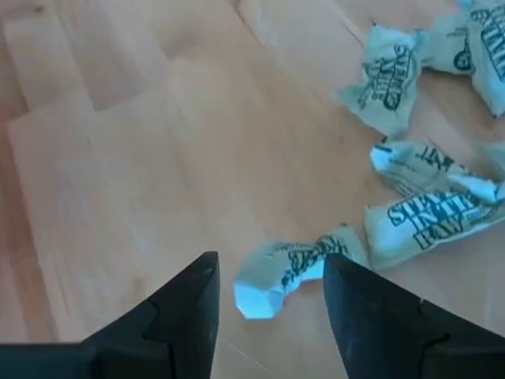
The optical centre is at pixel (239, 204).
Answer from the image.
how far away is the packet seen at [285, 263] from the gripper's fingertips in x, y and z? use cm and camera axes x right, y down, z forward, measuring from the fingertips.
[0.4, -0.1, 0.2]
